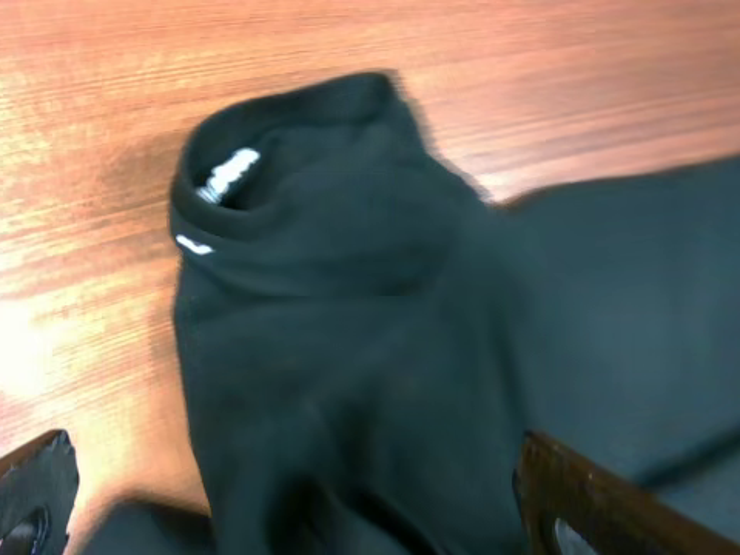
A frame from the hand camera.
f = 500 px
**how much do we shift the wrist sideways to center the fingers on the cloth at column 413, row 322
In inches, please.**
Right: 2.3 inches

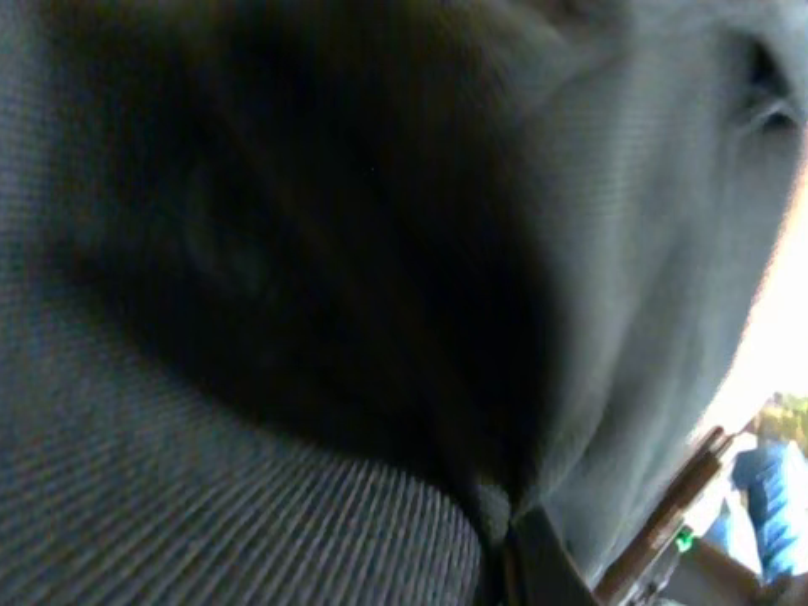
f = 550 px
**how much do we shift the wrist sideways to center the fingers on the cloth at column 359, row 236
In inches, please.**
Left: 1.1 inches

